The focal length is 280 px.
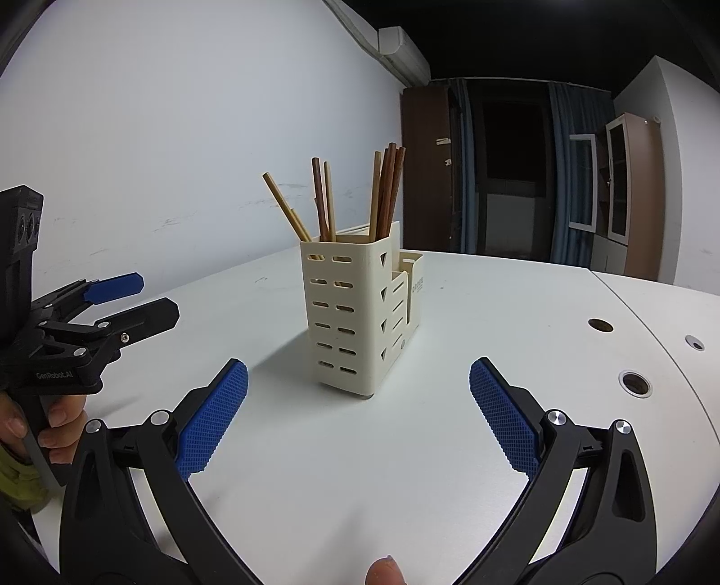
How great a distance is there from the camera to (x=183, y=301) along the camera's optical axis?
601 millimetres

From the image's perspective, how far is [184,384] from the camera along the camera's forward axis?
0.307 metres

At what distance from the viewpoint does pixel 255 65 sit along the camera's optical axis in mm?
756

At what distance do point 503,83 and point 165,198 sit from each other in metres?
3.305

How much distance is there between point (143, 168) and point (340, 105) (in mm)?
1117

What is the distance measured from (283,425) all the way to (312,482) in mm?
83

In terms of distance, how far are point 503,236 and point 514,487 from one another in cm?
335.3

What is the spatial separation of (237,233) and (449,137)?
1793 mm

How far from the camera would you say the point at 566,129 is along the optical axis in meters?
1.878

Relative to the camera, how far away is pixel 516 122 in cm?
232.5

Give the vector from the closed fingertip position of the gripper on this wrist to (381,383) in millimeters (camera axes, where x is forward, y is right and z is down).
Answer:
(201, 26, 88)

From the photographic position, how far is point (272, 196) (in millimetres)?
1008

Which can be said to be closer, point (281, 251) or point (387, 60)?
point (281, 251)

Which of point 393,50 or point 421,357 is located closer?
point 421,357

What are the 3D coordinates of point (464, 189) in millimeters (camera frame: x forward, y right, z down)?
(2680, 1119, -1019)

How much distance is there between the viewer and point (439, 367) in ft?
1.164

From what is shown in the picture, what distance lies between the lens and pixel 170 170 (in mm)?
618

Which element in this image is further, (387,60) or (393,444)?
(387,60)

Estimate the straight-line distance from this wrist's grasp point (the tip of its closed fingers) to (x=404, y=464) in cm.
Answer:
16.0

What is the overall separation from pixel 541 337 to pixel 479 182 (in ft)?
9.399

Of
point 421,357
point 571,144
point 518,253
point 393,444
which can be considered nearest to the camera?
point 393,444

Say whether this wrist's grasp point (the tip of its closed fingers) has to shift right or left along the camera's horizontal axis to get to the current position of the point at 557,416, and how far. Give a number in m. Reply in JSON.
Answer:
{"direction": "right", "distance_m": 0.060}

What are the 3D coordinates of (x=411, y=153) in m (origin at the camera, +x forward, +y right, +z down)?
(2.071, 0.428, -1.085)

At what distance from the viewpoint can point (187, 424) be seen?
6.8 centimetres

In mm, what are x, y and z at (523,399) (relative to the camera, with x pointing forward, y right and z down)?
(76, 56, 40)

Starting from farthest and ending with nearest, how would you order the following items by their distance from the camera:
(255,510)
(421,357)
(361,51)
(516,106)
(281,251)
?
(516,106)
(361,51)
(281,251)
(421,357)
(255,510)

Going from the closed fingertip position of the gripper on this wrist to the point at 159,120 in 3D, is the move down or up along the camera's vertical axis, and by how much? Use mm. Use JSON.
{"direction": "up", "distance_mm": 513}
